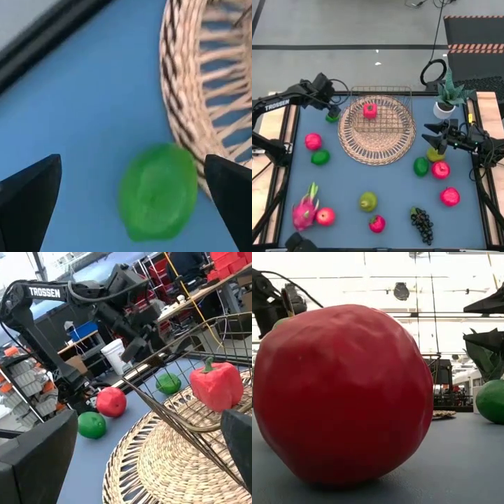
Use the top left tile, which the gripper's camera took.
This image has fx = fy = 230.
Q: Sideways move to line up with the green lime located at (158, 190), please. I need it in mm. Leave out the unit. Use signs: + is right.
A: 20
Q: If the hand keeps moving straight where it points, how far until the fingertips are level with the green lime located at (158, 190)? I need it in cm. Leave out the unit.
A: 3.0
